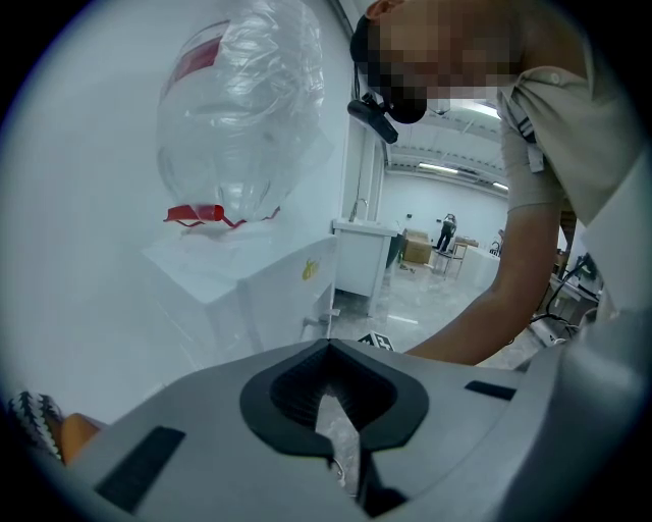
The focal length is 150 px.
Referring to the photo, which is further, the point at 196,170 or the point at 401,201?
the point at 401,201

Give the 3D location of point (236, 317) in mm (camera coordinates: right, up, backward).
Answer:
(-71, -44, -108)

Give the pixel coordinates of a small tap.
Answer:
[316, 321]

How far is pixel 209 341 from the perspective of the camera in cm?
9.6

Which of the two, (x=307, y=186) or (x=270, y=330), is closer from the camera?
(x=270, y=330)

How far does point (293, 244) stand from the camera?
0.645 ft

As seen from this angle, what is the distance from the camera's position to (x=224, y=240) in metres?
0.174

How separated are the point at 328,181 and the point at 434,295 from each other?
2.109m

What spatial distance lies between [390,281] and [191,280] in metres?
2.389

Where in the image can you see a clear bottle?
[239, 112]

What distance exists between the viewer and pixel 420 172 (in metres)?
4.008

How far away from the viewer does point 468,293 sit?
2.067 metres

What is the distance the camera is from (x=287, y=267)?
0.548 feet

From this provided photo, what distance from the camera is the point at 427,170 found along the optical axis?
154.49 inches

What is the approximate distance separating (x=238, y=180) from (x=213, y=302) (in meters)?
0.137

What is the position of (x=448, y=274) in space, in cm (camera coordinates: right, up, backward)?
(261.3, -26.2, -275.6)

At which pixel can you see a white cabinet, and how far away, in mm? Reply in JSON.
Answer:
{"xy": [254, 286], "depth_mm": 123}

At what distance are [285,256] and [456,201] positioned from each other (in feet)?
19.485

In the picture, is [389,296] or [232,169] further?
[389,296]

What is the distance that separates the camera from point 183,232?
0.573ft
